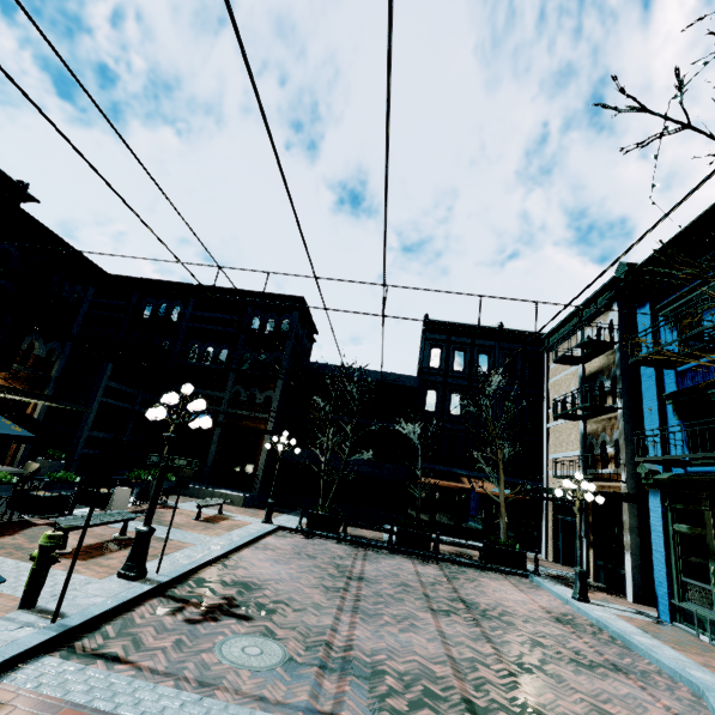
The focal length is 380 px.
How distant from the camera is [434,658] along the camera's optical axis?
21.1 feet

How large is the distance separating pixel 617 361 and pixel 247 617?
1566 centimetres

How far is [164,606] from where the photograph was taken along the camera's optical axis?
646cm

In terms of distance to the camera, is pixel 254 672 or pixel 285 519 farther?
pixel 285 519

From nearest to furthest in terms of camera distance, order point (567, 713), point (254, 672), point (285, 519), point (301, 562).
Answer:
point (254, 672), point (567, 713), point (301, 562), point (285, 519)

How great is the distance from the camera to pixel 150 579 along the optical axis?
7.16 metres

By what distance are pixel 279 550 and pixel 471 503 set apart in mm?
15400

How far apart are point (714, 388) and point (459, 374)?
52.1 ft

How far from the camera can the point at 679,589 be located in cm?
1106

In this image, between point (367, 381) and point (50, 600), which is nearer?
point (50, 600)

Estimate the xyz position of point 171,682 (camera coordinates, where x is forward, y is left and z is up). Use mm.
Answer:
(4489, 2172, -3788)

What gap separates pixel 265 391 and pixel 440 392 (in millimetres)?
11484

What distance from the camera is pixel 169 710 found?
4.00 meters

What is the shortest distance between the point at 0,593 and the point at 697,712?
10.8m

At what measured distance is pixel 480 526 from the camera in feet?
76.9

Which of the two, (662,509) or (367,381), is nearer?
(662,509)

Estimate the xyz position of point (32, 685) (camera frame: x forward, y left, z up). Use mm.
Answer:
(3975, 3390, -3426)

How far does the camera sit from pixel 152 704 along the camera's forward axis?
13.3ft

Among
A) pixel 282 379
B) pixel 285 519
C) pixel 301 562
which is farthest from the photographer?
pixel 282 379

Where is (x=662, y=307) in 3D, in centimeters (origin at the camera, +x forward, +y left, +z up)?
(1295, -1008, 165)

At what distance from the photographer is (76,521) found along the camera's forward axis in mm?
8152

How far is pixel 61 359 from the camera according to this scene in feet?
55.5

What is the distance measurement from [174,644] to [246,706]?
163 cm
